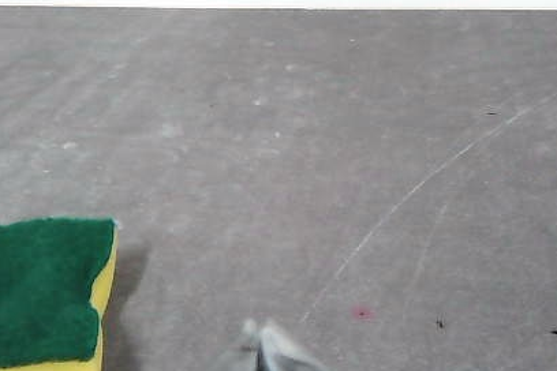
### What is the projected distance from the fingertips to the sponge along the approach direction? A rough figure will do.
Approx. 9 centimetres.

### Determine if the sponge is positioned left of the end effector. Return a boolean.
True

### Up-down offset from the TCP line to the sponge, per the wrist camera? A rough figure will do.
Down: 6 centimetres.

